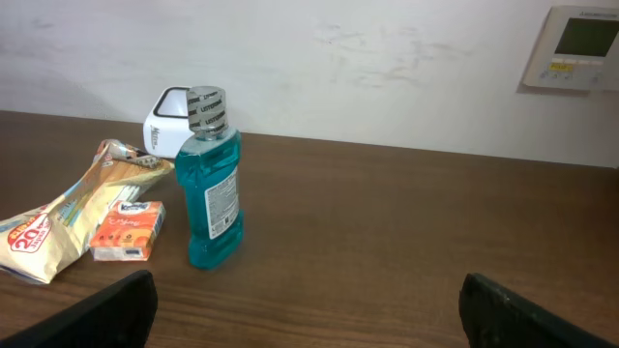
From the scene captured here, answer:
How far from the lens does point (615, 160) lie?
0.599 m

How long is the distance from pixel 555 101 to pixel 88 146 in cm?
82.8

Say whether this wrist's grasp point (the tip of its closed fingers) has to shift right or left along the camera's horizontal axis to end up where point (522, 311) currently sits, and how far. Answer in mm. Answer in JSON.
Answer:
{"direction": "right", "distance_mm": 48}

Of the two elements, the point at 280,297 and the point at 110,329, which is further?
the point at 280,297

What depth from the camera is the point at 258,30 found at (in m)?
0.546

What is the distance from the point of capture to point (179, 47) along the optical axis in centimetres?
57.2

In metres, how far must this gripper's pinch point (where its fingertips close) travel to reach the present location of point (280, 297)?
0.218

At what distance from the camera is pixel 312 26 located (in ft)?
1.754

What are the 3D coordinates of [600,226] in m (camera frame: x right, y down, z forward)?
(0.408, 0.075, 0.432)

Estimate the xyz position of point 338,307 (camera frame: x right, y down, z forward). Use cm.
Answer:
(3.0, 12.5, 29.0)

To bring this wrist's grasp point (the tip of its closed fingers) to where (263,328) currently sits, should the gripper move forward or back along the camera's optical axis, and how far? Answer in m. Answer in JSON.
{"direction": "forward", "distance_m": 0.172}

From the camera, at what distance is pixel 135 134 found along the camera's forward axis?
0.598 metres

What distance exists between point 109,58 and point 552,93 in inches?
32.12

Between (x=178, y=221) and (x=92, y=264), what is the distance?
0.316ft

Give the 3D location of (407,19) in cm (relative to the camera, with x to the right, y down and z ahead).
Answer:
(16.7, -25.3, 51.5)

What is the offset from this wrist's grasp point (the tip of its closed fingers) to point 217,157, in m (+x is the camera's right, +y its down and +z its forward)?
(-0.077, -0.048, 0.176)

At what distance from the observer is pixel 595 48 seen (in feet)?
1.661

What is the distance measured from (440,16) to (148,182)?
508mm

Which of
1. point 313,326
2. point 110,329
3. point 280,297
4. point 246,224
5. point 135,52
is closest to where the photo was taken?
point 110,329

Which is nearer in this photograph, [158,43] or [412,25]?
[412,25]

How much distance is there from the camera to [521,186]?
0.522 m

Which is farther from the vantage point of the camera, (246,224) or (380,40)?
(380,40)

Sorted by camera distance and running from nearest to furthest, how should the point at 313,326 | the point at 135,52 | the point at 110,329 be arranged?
the point at 110,329
the point at 313,326
the point at 135,52

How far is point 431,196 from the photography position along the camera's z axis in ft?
1.544

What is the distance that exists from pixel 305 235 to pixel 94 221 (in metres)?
0.230

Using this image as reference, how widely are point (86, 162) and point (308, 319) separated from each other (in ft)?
1.422

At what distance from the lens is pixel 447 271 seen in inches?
13.31
